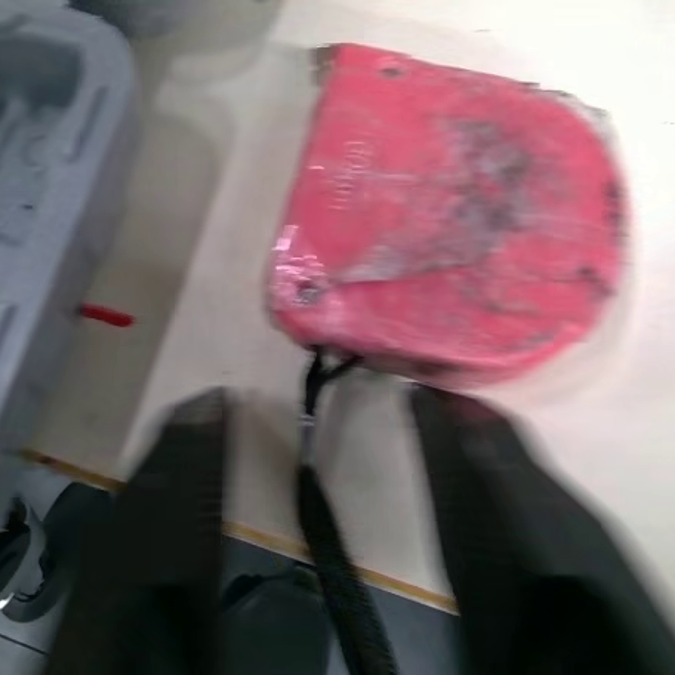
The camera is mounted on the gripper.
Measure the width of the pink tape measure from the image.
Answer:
Approximately 54 millimetres.
